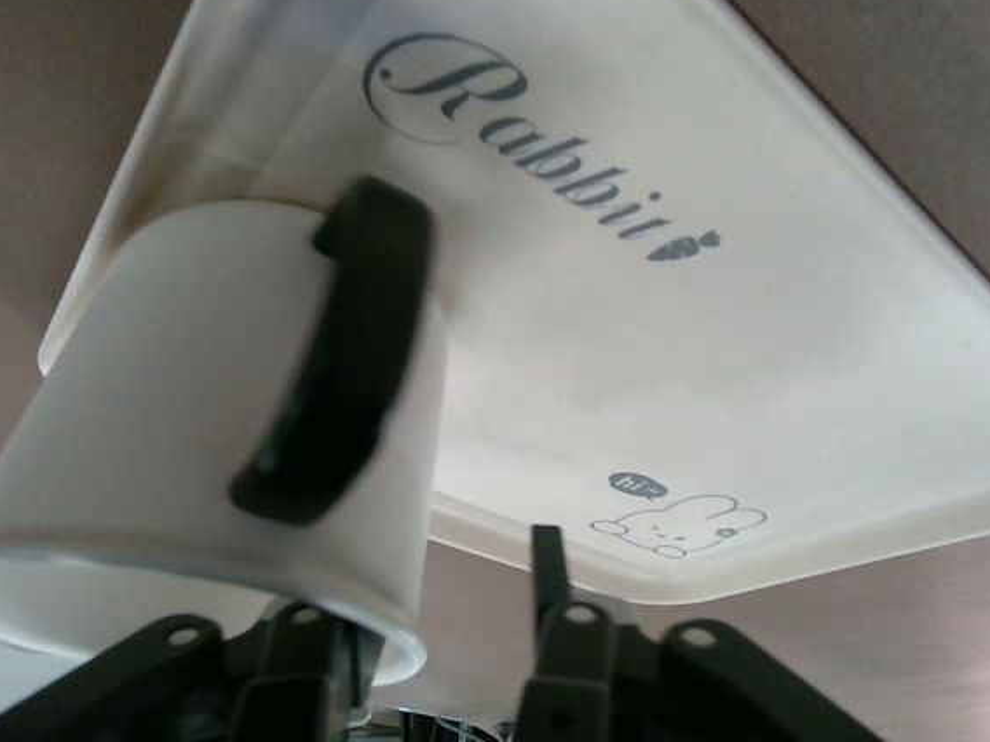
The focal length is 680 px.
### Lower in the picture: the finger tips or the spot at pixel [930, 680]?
the spot at pixel [930, 680]

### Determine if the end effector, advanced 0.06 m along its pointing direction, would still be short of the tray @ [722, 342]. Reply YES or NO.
NO

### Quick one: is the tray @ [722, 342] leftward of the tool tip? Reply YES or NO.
NO

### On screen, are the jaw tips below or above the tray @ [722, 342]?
below

